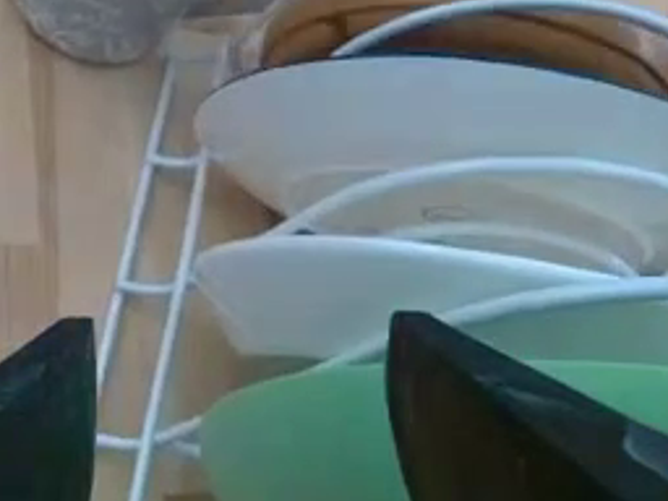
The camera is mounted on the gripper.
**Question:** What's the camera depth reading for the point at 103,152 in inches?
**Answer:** Estimated at 15.6 inches.

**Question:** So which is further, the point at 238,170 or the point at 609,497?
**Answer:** My answer is the point at 238,170.

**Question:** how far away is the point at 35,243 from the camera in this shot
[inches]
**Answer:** 14.0 inches or so.

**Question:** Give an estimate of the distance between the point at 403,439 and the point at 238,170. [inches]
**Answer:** 9.3 inches

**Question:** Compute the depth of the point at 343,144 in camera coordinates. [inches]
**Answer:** Around 11.0 inches.

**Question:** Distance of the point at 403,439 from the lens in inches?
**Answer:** Maybe 4.1 inches.

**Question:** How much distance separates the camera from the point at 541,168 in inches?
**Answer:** Depth: 10.4 inches.

